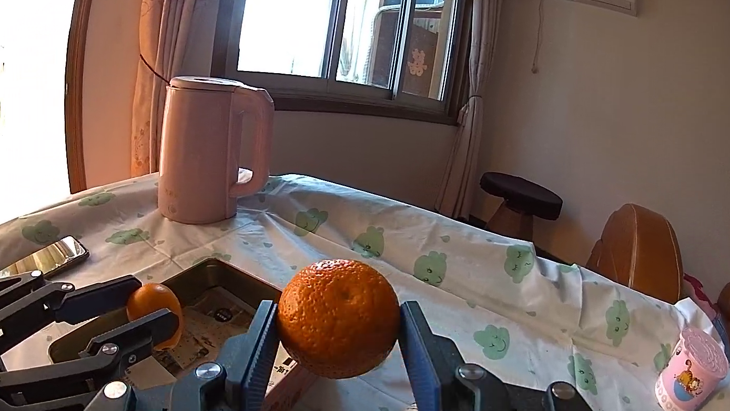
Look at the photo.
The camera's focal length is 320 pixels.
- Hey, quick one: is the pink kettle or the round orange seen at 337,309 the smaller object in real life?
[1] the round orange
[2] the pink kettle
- 1
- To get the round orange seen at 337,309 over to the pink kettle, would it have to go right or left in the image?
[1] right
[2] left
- 2
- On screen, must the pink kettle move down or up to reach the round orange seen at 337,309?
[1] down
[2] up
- 1
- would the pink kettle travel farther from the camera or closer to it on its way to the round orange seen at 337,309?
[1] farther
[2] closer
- 2
